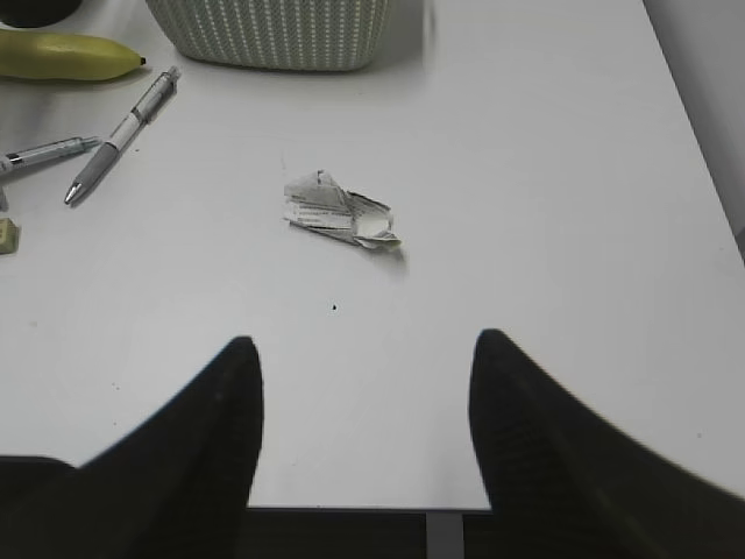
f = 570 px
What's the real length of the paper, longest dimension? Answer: Estimated 7.8 cm.
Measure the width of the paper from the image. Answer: About 3.4 cm.
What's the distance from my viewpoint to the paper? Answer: About 38.4 cm from the camera.
